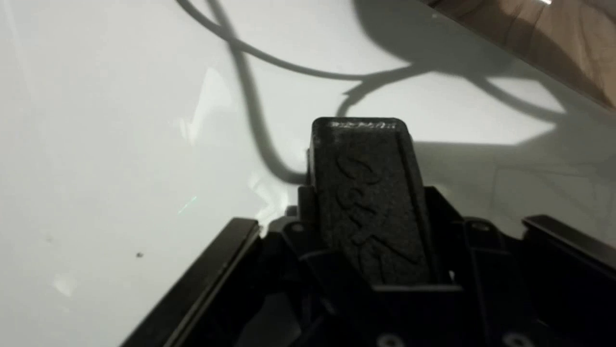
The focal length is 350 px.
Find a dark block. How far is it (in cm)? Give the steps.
Location: (364, 164)
Edges: (317, 213), (423, 191)
Span in the image = √((423 - 317)² + (213 - 191)²) = 108 px
Actual span ≈ 4.6 cm
Distance = focal length · actual span / span in the image = 350 · 4.6 / 108 = 14.9 cm
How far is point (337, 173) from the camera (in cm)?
15.2
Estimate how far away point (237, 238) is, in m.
0.11
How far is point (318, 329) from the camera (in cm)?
8.3
